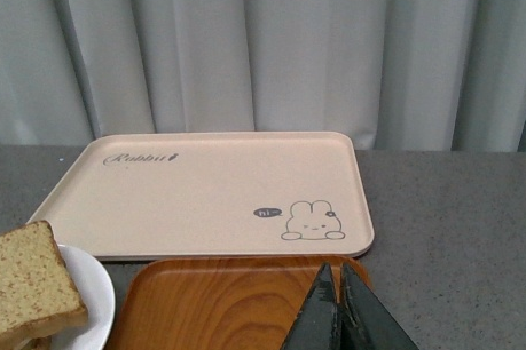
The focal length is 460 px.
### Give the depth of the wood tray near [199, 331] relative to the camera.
384 millimetres.

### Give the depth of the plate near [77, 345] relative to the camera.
354 millimetres.

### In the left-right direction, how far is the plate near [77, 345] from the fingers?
Left: 171 millimetres.

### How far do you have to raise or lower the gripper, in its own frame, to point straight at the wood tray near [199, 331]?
Down: 239 millimetres.

